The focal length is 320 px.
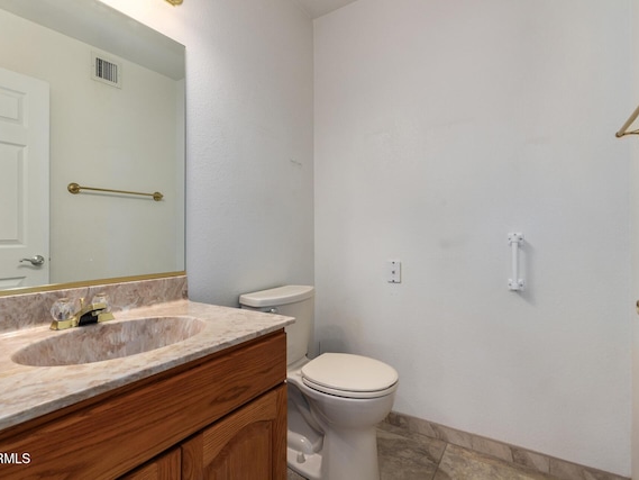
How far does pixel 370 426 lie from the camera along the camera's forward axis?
1281mm

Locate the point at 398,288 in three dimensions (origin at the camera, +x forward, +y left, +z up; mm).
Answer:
(1821, -443, -274)

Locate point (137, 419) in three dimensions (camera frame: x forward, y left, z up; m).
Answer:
(0.59, 0.34, -0.34)

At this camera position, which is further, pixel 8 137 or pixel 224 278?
pixel 224 278

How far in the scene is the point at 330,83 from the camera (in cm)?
206

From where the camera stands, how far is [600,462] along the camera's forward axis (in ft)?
4.55

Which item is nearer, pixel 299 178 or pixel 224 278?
pixel 224 278

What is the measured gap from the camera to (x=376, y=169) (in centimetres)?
189

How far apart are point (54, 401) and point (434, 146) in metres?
1.77

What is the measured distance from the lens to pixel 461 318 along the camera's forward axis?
1651mm

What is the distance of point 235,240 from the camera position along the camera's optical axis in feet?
4.95

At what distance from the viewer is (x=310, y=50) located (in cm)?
210

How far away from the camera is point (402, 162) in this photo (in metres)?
1.81

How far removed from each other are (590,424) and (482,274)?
0.74 meters

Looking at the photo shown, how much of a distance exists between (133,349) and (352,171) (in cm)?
149

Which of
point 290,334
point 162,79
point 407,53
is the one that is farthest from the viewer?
point 407,53

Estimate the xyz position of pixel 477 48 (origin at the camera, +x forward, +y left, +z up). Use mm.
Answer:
(1618, -790, 957)

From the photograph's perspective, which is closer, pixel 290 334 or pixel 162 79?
pixel 162 79

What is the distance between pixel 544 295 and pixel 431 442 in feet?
3.09

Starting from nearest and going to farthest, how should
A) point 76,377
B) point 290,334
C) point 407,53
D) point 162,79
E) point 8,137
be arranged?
point 76,377, point 8,137, point 162,79, point 290,334, point 407,53

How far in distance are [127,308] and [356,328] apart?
4.23 feet

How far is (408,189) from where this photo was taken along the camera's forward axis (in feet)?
5.89

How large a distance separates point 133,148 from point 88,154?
0.51 ft
